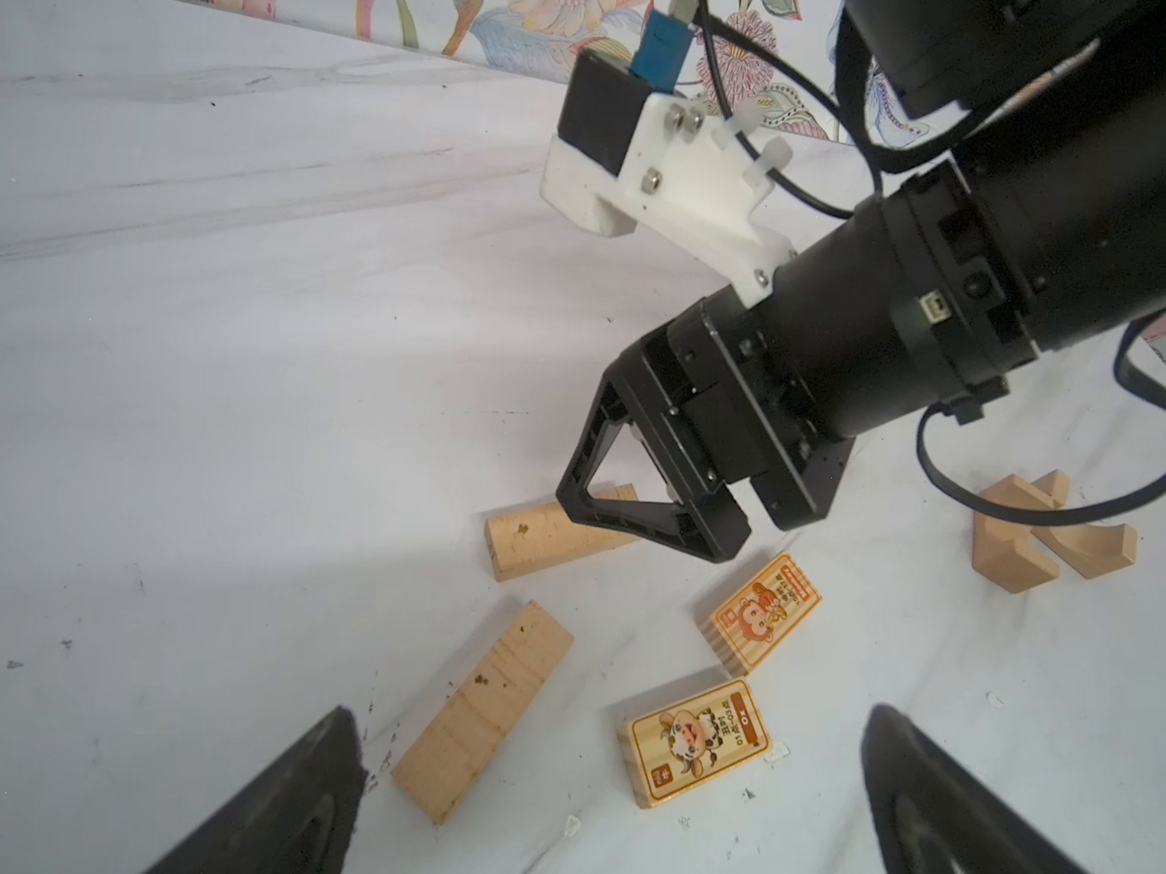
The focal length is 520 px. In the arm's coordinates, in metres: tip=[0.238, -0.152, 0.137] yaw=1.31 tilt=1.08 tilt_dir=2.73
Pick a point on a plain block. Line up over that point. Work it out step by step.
Plain block: at (558, 536)
Spot straight below the gripper: (514, 784)
Offset right in the image ≈ 0.009 m
Offset up in the image ≈ 0.091 m
Image right, in the arm's axes = (cos(yaw), sin(yaw)) = (cos(1.31), sin(1.31)) = (0.258, 0.966)
Image up, in the arm's axes = (-sin(yaw), cos(yaw)) = (-0.966, 0.258)
Move = offset right × image right + offset up × image up = 0.009 × (0.258, 0.966) + 0.091 × (-0.966, 0.258) = (-0.086, 0.032) m
Target = tip + move = (0.238, -0.152) + (-0.086, 0.032) = (0.152, -0.120) m
Length of the move = √((-0.086)² + 0.032²) = 0.092 m
Already lined up (within 0.02 m)? 0.092 ≥ 0.02, so no
